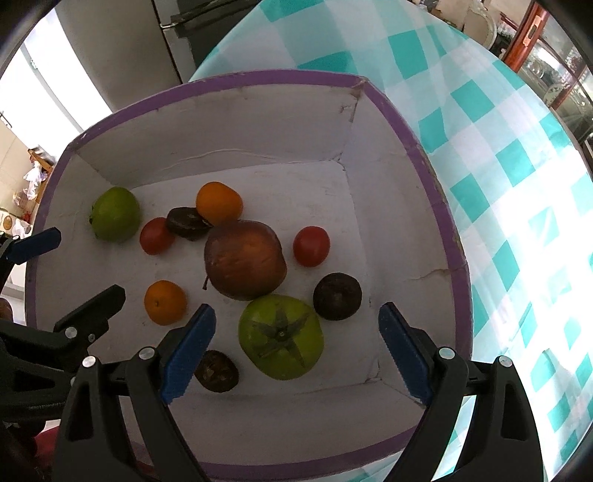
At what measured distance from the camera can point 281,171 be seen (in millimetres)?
246

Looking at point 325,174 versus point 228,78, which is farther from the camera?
point 325,174

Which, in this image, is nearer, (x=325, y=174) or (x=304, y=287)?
(x=304, y=287)

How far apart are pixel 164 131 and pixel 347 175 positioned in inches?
7.86

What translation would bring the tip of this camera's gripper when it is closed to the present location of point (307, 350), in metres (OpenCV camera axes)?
(0.005, 0.034, 0.014)

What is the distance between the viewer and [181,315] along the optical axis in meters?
0.184

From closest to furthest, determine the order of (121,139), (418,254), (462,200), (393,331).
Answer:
1. (393,331)
2. (418,254)
3. (121,139)
4. (462,200)

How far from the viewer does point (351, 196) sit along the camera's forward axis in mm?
237

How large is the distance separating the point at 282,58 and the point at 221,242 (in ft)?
0.612

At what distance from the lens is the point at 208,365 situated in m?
0.164

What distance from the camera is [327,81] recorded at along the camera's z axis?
149 millimetres

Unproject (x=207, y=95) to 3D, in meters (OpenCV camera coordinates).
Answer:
(-0.077, -0.128, 0.152)

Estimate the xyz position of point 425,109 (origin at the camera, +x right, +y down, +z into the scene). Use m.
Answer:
(0.163, -0.174, 0.219)

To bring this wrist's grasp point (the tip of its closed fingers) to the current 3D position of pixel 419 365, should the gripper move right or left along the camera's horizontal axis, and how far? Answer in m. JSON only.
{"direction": "right", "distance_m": 0.043}

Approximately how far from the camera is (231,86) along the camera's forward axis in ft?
0.489

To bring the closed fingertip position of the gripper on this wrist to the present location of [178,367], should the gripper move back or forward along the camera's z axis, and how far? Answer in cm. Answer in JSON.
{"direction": "back", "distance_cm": 6.2}

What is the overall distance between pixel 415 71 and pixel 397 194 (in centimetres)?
18.2

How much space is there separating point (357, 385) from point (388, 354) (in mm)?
42

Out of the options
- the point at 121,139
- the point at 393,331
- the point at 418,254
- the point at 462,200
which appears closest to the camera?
the point at 393,331

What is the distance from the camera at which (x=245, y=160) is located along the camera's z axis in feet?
0.781

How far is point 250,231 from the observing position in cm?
15.9

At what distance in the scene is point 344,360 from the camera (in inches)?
7.44

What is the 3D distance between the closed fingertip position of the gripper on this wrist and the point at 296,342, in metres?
0.030

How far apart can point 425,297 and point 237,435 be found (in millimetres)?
159

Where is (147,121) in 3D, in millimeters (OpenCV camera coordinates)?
(-141, -117, 156)

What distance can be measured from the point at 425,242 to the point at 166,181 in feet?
0.916

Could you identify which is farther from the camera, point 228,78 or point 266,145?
point 266,145
